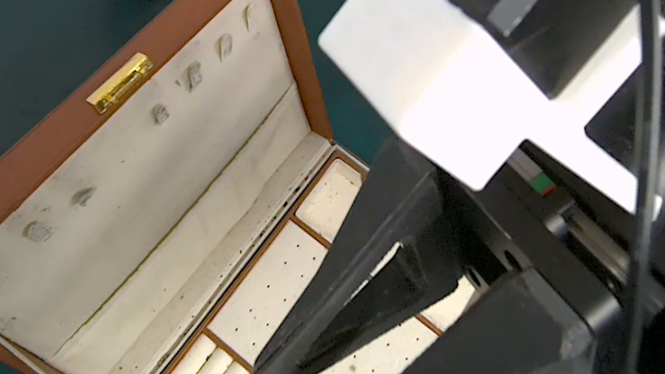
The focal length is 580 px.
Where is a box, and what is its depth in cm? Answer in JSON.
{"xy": [123, 257], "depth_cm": 33.4}
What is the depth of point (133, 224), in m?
0.33
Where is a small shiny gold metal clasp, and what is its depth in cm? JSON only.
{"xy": [112, 93], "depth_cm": 26.5}
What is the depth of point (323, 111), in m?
0.43
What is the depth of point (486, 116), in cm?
8.8
